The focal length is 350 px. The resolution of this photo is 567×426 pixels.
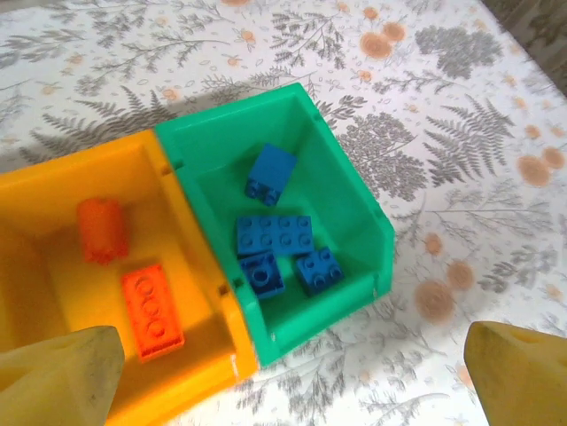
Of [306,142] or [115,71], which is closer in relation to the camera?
[306,142]

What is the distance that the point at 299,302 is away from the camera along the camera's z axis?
0.290 m

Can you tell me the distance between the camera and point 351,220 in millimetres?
275

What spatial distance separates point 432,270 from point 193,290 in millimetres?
221

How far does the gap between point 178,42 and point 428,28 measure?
12.66 inches

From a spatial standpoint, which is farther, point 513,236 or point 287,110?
point 513,236

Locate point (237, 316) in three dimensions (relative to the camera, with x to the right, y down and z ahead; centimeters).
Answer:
(-2.9, 6.2, 20.7)

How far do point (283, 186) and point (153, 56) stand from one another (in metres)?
0.203

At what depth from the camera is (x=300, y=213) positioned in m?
0.321

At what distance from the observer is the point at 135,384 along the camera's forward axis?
0.246 meters

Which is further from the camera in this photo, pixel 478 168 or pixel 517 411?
pixel 478 168

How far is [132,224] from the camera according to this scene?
28.5 centimetres

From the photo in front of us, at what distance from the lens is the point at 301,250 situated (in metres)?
0.288

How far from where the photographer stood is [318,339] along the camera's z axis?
28.6 cm

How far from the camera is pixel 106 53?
343mm

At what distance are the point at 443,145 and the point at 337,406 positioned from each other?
11.39 inches

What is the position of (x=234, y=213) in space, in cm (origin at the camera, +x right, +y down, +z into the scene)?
(-4.6, 0.0, 30.7)
